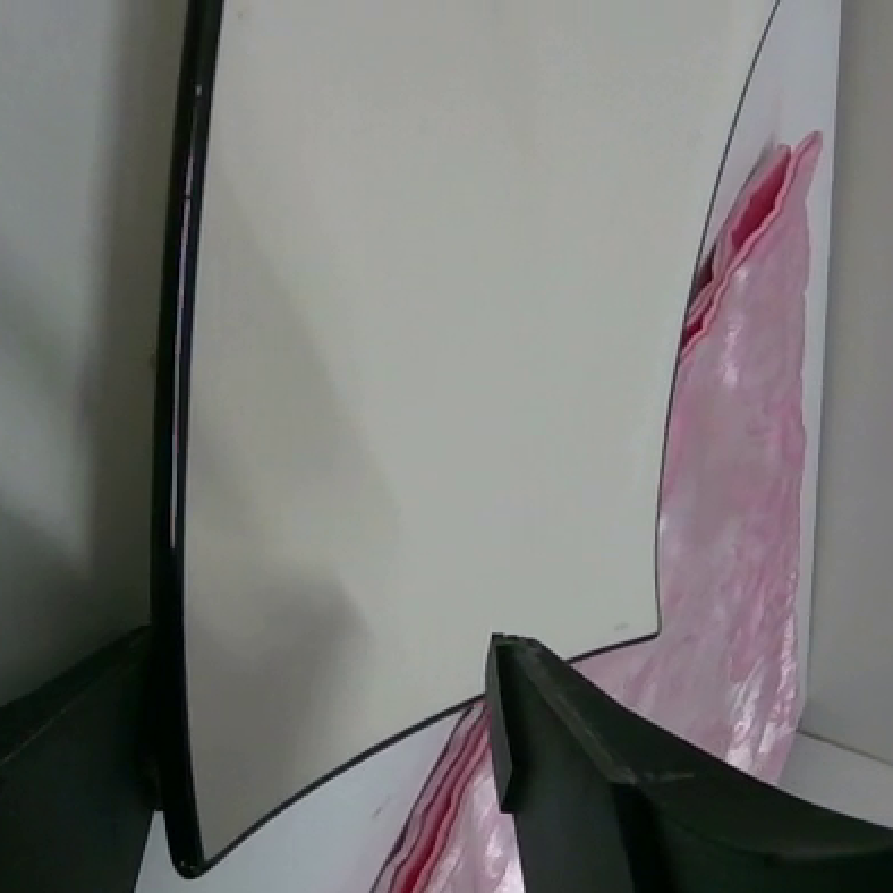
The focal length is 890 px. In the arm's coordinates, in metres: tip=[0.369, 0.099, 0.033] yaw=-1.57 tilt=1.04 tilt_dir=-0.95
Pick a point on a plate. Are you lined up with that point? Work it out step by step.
Plate: pixel (434, 386)
Where the gripper would land if it went straight down: (230, 617)
Gap right in the picture ≈ 0.065 m
Gap up in the picture ≈ 0.033 m
Picture right, in the arm's axes = (cos(yaw), sin(yaw)) = (cos(-1.57), sin(-1.57)) = (0.001, -1.000)
Picture up, in the arm's axes = (-sin(yaw), cos(yaw)) = (1.000, 0.001)
Move = gap right × picture right + gap up × picture up = 0.065 × (0.001, -1.000) + 0.033 × (1.000, 0.001) = (0.033, -0.065) m
New position = tip + move = (0.369, 0.099) + (0.033, -0.065) = (0.402, 0.034) m
Distance to move = √(0.033² + (-0.065)²) = 0.073 m
Lined up (within 0.02 m)? 0.073 ≥ 0.02, so no
